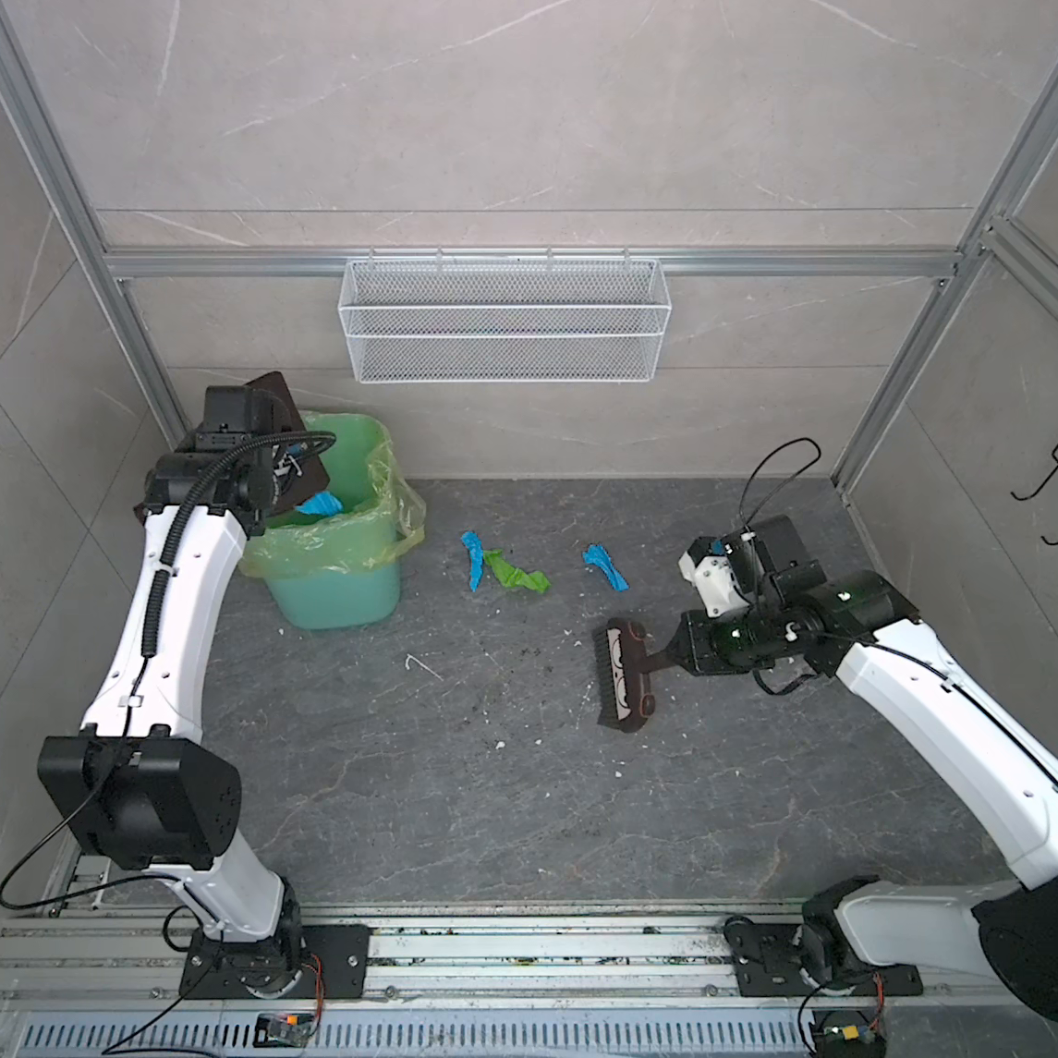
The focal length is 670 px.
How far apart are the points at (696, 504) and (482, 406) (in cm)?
41.9
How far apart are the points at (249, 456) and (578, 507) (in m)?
0.709
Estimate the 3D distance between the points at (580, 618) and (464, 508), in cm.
29.6
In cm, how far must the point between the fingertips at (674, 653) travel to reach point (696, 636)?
10.9
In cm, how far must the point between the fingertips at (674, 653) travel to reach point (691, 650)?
11.0
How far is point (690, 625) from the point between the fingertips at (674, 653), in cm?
11.2
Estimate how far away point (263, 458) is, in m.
0.622
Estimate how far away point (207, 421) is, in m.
0.595
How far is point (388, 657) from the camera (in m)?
1.009
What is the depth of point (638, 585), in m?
1.090
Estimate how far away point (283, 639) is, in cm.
103.0
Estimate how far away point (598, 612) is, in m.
1.056
